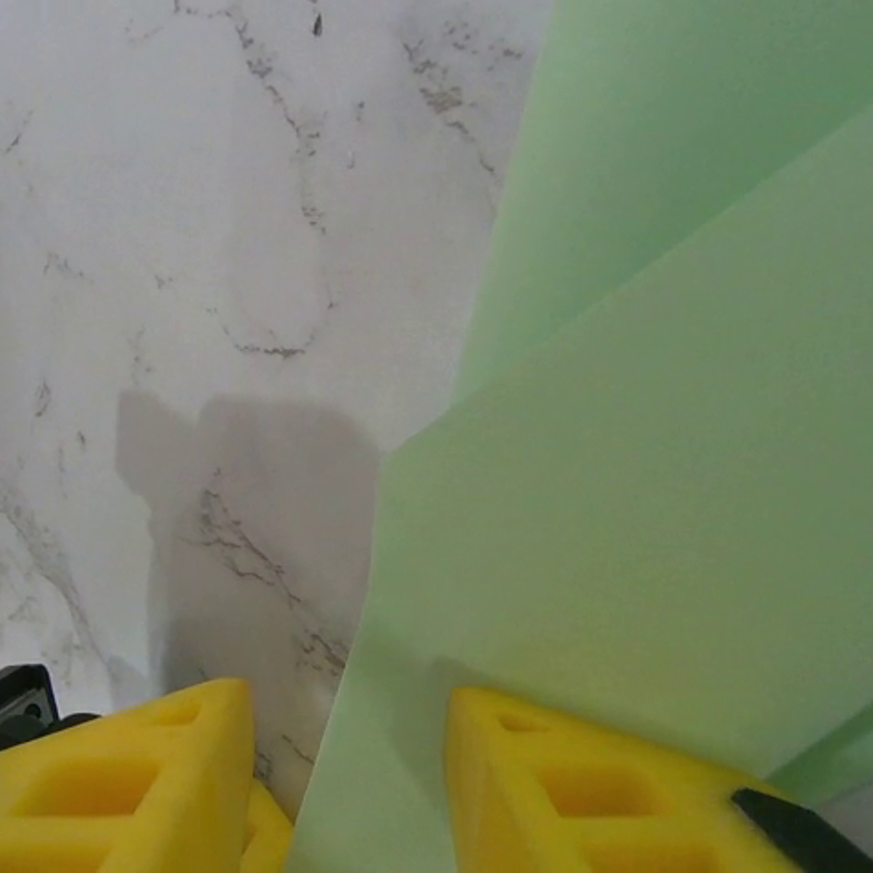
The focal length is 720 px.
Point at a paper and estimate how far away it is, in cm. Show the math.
Position in the image: (659, 535)
Edge pixels: (525, 355), (807, 746)
Apparent size = sqrt((807 - 525)^2 + (746 - 355)^2) = 482 px
True size ≈ 4.8 cm
Depth = focal length * true size / apparent size = 720 * 4.8 / 482 = 7.2 cm
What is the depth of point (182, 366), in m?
0.144
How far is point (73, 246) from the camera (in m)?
0.175
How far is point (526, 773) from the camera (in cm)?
6.7
